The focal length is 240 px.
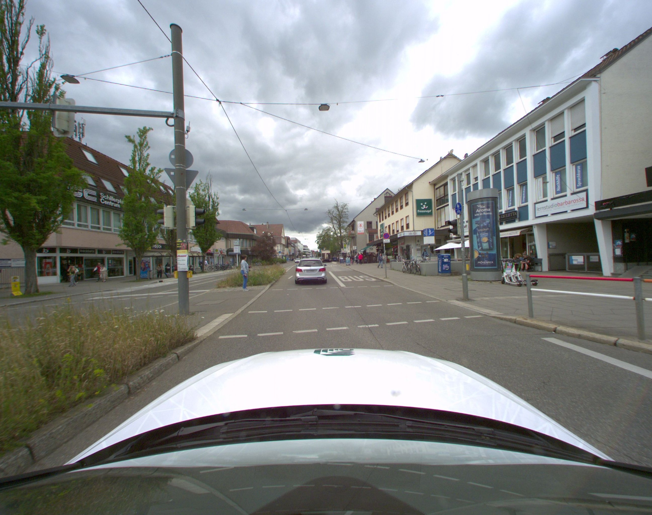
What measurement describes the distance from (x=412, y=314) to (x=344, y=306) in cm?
195

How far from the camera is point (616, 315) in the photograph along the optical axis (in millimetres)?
5483

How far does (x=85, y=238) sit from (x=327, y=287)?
80.7ft

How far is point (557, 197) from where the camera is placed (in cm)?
1461

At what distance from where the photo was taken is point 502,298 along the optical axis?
26.4 feet

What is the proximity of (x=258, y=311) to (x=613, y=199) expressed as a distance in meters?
16.6

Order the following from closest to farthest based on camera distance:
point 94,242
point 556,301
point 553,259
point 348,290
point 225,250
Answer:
point 556,301 → point 348,290 → point 553,259 → point 94,242 → point 225,250

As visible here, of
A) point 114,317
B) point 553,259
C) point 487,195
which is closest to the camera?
point 114,317

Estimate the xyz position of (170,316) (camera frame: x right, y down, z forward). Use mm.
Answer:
(-2542, 943, 3880)

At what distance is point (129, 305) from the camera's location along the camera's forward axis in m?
3.66

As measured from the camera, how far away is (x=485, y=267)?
1272cm

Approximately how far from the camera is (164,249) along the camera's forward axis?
33.2 meters

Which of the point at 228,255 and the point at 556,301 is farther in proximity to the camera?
the point at 228,255

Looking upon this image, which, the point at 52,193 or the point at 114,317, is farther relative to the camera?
the point at 52,193

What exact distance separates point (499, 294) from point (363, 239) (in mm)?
50430

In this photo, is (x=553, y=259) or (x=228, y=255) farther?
(x=228, y=255)

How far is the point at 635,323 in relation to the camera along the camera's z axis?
191 inches

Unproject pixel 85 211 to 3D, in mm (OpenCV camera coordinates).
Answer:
(-22793, -4118, 22707)

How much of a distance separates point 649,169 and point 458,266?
8.86m

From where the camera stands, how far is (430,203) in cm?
2937

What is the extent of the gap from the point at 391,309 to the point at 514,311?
2974 mm

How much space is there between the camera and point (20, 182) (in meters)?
12.6

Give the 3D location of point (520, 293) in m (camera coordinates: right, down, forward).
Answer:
(6.91, 1.36, 8.90)
